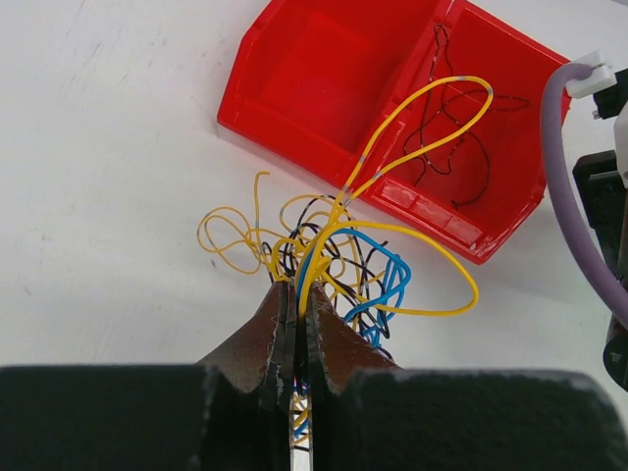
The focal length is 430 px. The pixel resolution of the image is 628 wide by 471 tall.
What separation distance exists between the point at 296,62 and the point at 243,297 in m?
0.22

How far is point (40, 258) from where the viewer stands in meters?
0.30

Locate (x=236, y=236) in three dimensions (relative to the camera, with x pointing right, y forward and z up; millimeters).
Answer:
(-61, 335, -1)

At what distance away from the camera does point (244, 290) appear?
1.061ft

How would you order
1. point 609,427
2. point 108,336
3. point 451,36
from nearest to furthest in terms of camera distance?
point 609,427, point 108,336, point 451,36

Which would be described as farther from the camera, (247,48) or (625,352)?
(247,48)

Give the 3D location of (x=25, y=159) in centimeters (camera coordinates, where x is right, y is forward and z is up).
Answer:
(-22.2, 32.1, 5.8)

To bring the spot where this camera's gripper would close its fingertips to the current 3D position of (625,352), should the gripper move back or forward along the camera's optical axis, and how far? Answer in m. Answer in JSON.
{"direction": "forward", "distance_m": 0.043}

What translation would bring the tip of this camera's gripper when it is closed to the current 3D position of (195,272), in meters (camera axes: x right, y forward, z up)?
(-0.086, 0.172, -0.008)

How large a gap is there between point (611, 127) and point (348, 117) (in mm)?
290

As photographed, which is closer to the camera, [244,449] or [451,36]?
[244,449]

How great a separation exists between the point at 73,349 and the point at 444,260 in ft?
0.96

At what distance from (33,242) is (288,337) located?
0.29m

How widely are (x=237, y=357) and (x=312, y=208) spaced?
279mm

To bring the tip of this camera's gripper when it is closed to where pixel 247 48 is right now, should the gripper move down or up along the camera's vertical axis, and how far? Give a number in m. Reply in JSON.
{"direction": "up", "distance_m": 0.151}

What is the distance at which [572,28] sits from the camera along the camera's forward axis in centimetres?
48.5

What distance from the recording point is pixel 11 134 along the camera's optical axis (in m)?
0.33

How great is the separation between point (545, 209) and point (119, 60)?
0.41m

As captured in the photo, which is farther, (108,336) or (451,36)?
(451,36)

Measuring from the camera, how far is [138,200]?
0.33m

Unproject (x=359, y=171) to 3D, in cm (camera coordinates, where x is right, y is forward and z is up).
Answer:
(3.4, 32.2, 4.8)

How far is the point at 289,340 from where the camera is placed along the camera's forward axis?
0.308 feet

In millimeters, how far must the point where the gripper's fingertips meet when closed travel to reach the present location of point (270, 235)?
195

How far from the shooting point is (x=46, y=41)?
0.35m

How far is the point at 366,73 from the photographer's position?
0.40 meters

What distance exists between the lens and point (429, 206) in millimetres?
330

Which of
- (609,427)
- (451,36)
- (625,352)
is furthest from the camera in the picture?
(451,36)
